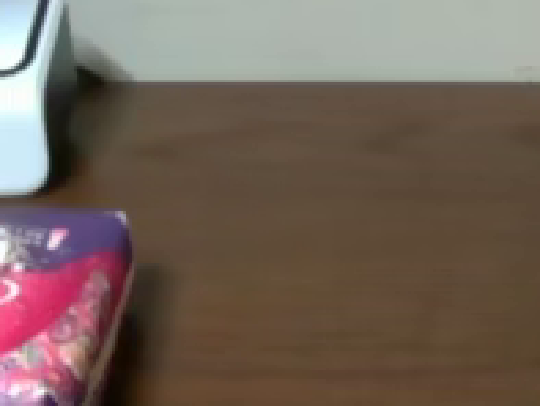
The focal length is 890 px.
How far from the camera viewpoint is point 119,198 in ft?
1.581

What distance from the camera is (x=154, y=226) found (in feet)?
1.501

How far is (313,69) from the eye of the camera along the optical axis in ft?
1.972

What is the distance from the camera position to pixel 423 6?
0.570 m

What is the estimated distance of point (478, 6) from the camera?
1.857 ft

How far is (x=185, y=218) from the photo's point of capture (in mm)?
461

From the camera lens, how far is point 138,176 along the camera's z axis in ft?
1.648

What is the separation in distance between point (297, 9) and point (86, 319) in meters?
0.329

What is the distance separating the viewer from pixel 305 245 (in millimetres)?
434

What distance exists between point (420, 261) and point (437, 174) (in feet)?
0.284

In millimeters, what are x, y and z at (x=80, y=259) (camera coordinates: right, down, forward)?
(-69, 21, 331)

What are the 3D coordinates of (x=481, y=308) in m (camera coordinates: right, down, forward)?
(0.092, 0.046, 0.383)

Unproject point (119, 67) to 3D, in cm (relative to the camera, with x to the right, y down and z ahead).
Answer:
(-10.2, -9.2, 61.7)

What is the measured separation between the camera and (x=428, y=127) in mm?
537
